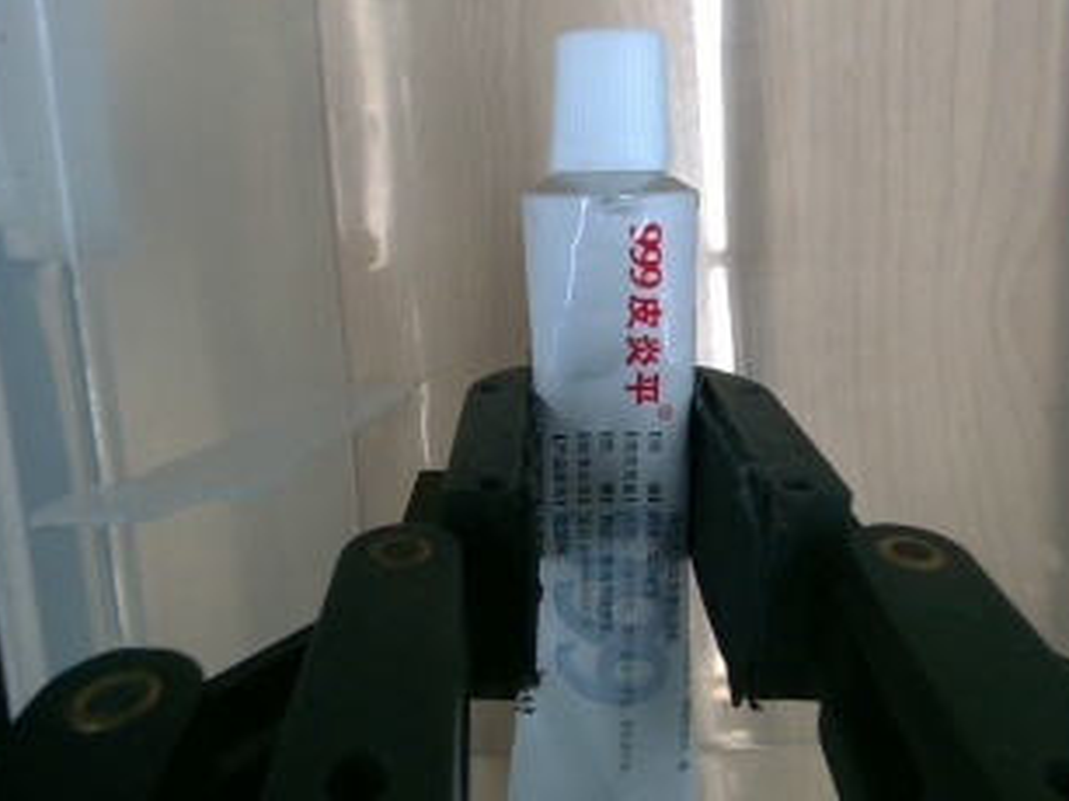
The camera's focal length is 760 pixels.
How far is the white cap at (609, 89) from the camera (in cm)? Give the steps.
Real span ≈ 1.6 cm
Edges: (609, 29), (609, 168)
Span in pixels = 168 − 29 = 139 px
Distance from the camera = focal length × real span / span in pixels = 760 × 1.6 / 139 = 8.7 cm
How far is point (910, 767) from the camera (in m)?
0.059
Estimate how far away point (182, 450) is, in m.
0.175
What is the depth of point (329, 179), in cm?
16.7
